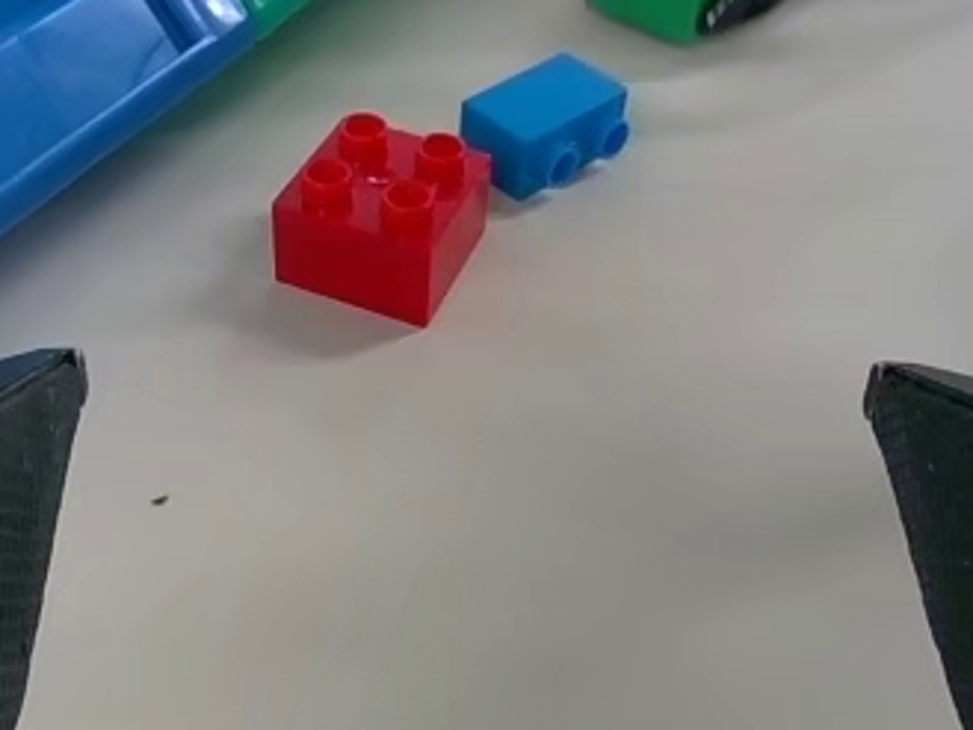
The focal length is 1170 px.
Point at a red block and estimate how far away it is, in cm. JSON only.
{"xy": [380, 223], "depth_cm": 21.2}
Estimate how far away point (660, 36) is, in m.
0.289
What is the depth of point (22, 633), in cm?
8.5
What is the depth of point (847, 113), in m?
0.265
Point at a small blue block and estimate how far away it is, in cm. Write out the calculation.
Pixel: (551, 119)
Opposite edges: (524, 74), (576, 177)
Apparent span = √((576 - 524)² + (177 - 74)²) = 115 px
True span ≈ 2.5 cm
Depth = focal length × true span / apparent span = 1170 × 2.5 / 115 = 25.4 cm
